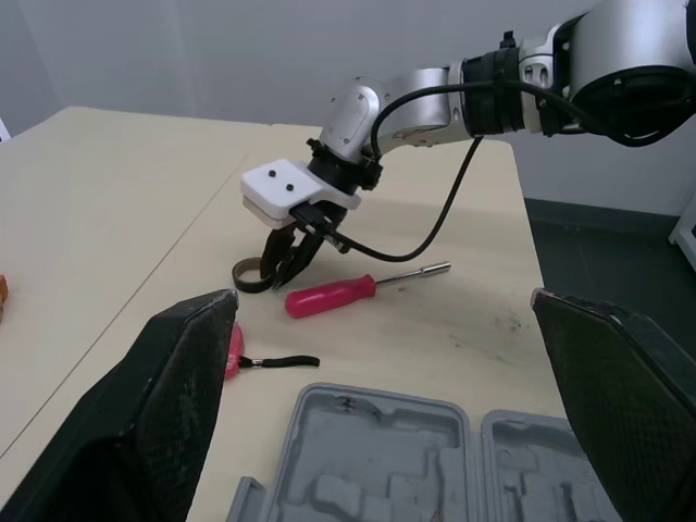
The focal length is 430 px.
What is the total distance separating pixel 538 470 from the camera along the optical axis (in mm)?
270

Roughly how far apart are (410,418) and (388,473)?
41mm

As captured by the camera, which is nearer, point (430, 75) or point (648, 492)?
point (648, 492)

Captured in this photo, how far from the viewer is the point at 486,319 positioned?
38.3 centimetres

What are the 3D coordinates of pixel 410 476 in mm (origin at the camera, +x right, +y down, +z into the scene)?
(40, 136, 270)

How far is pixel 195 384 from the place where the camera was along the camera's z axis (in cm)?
7.4

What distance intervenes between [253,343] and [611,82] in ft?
1.016

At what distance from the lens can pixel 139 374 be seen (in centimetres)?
6.3

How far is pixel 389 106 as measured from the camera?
0.308m

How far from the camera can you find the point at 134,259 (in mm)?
445

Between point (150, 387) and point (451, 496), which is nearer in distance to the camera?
point (150, 387)

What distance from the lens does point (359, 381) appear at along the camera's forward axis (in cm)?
33.3

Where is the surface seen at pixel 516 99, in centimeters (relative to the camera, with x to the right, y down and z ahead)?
(11.0, -10.7, 27.9)

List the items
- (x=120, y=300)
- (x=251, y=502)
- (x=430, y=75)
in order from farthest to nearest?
(x=120, y=300)
(x=430, y=75)
(x=251, y=502)

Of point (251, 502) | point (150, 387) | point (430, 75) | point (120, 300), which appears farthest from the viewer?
point (120, 300)

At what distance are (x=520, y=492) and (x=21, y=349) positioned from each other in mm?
398

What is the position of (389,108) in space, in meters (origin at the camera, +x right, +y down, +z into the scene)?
(0.030, -0.111, 0.307)

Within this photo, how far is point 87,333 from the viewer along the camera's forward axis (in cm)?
36.9

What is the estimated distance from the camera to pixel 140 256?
450 millimetres

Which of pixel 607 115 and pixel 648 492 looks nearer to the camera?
pixel 648 492

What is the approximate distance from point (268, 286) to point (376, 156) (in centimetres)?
16.1

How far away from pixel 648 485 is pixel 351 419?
25.3cm

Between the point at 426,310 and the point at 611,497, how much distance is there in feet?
1.046
